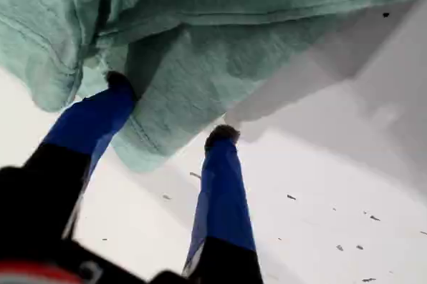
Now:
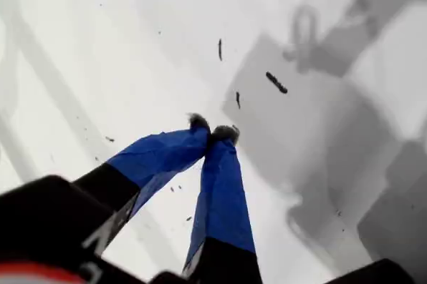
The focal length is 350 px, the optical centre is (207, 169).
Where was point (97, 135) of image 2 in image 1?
[179, 198]
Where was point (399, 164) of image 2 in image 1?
out of view
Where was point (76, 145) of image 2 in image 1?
[132, 207]
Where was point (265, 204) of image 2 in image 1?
out of view
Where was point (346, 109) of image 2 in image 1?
out of view
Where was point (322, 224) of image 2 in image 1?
out of view
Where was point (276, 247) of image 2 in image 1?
out of view
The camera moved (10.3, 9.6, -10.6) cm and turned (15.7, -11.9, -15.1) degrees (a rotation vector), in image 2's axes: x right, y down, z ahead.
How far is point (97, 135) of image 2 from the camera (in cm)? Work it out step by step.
In image 1: (179, 198)
Lens distortion: small
Without the rotation = (179, 198) rotated by (-15.7, 11.9, 15.1) degrees = (232, 300)
Shift in y = 300 − 135 = 165 px
Pixels from centre = 300 − 169 = 131 px
Depth = (focal length × move down − pixels from centre × move ahead) / shift = (350 × 9.6 − 131 × (-10.6)) / 165 = (3360 − (-1388.6)) / 165 = 4748.6 / 165 = 28.8 cm
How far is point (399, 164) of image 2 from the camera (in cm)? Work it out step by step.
In image 1: out of view, so can't triangulate
Depth ≈ 14.8 cm
